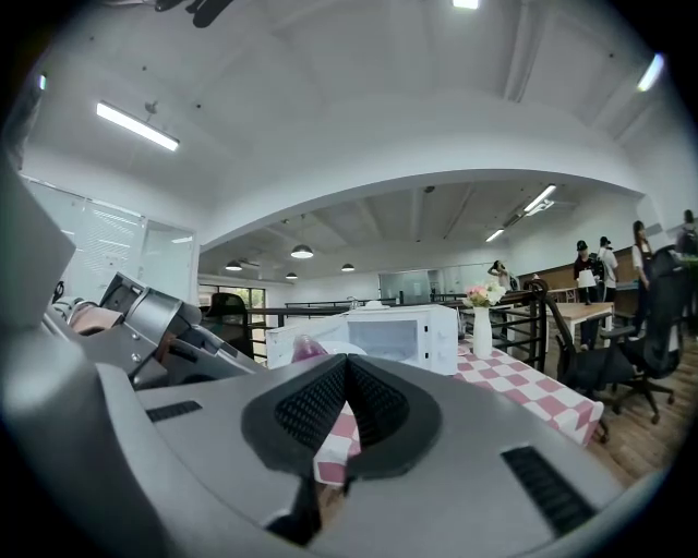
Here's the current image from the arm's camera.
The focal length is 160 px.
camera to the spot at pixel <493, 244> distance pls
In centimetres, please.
470 centimetres
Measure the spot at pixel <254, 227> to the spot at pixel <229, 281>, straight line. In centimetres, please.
428 centimetres
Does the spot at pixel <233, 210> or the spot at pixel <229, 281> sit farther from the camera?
The spot at pixel <229, 281>
